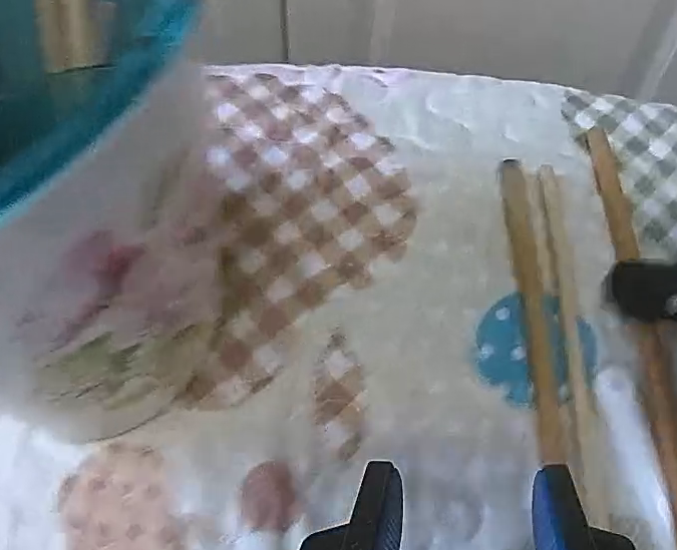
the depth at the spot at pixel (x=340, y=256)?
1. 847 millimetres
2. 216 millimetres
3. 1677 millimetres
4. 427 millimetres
2
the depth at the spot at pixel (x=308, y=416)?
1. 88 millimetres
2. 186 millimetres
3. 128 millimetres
2
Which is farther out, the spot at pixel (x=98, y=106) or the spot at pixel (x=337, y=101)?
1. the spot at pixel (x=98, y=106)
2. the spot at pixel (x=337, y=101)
2
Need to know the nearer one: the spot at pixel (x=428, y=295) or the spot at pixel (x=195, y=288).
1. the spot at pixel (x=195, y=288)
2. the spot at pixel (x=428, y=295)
1
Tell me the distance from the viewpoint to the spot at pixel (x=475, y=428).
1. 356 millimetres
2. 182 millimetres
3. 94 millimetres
2
